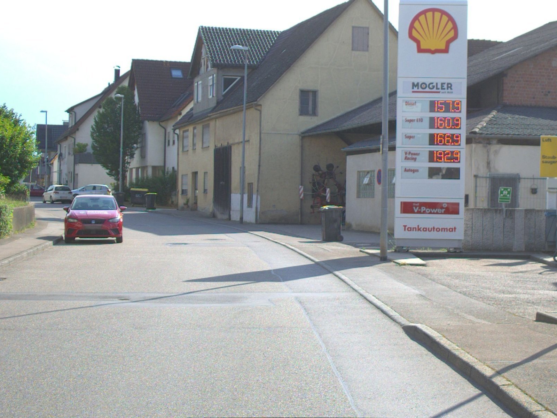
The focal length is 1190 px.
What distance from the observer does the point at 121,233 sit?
35.3 meters

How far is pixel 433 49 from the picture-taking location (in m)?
29.0

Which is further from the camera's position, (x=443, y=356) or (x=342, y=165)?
(x=342, y=165)

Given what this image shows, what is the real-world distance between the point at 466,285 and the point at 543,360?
9398mm

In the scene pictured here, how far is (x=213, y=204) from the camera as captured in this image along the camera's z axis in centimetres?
6915

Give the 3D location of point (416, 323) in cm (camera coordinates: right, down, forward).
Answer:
(164, 134, 1414)

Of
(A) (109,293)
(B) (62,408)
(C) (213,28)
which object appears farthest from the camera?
(C) (213,28)

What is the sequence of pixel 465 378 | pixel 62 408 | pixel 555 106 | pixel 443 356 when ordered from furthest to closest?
pixel 555 106 > pixel 443 356 > pixel 465 378 > pixel 62 408

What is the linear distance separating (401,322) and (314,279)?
6.86 meters

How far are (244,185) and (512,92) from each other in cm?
1969

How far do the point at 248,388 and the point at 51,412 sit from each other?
5.50 feet

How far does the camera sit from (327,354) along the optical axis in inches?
456

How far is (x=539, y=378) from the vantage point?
9.18m

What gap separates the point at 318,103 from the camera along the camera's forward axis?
67.2 m

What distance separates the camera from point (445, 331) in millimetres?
12555

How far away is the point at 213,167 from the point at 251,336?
185 ft

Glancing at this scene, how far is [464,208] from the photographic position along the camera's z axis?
2908 centimetres

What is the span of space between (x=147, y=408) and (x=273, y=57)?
59.0m

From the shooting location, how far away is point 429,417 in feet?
26.9

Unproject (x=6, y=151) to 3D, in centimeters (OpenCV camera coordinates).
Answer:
(-832, -174, 3646)

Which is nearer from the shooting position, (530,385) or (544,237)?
(530,385)

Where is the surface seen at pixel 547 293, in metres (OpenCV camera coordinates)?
(4.14, 1.29, 18.33)

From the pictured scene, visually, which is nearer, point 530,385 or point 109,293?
point 530,385
